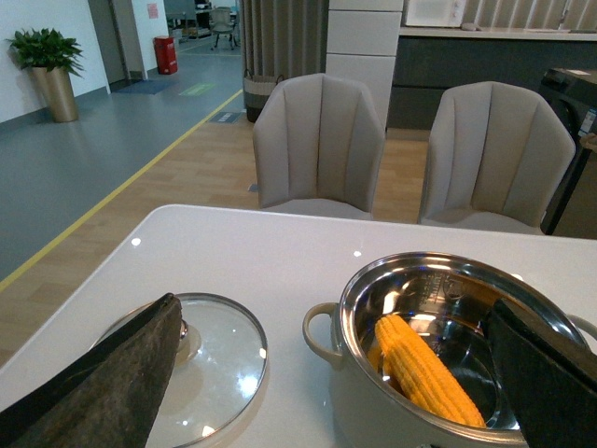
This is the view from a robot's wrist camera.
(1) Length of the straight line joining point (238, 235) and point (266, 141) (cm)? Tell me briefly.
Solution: Roughly 69 centimetres in a straight line.
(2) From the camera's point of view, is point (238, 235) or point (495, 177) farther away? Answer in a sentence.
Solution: That would be point (495, 177).
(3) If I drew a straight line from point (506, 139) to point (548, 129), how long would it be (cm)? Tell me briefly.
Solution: Around 13 centimetres.
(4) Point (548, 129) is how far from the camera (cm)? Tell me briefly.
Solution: 126 centimetres or so.
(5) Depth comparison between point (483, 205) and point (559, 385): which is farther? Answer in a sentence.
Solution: It would be point (483, 205).
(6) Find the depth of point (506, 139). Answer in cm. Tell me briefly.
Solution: Close to 134 centimetres.
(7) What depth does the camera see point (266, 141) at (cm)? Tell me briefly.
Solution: 138 centimetres, roughly.
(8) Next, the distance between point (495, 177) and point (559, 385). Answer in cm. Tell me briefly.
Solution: 152 centimetres or so.
